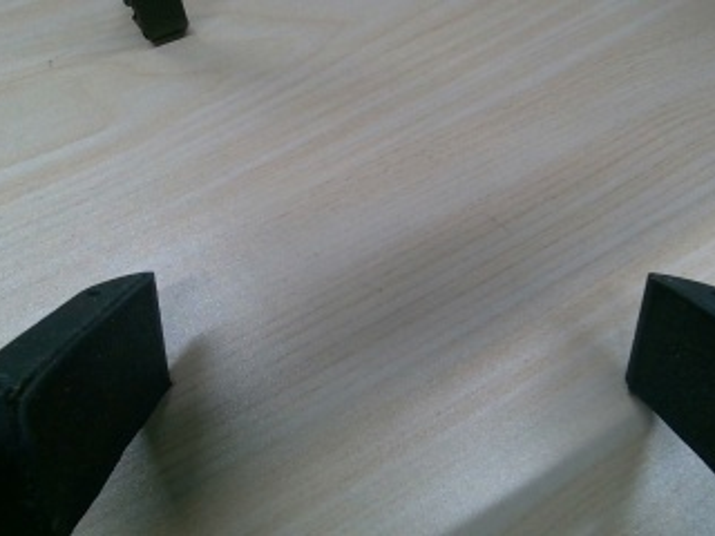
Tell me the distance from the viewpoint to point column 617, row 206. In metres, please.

That's 0.119 m.

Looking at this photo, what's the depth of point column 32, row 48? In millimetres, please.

Point column 32, row 48 sits about 141 mm away.

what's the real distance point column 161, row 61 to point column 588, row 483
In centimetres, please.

Roughly 15.0 cm in a straight line.

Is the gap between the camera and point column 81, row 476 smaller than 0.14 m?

Yes

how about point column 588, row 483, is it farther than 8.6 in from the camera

No

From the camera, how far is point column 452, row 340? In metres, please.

Around 0.104 m.

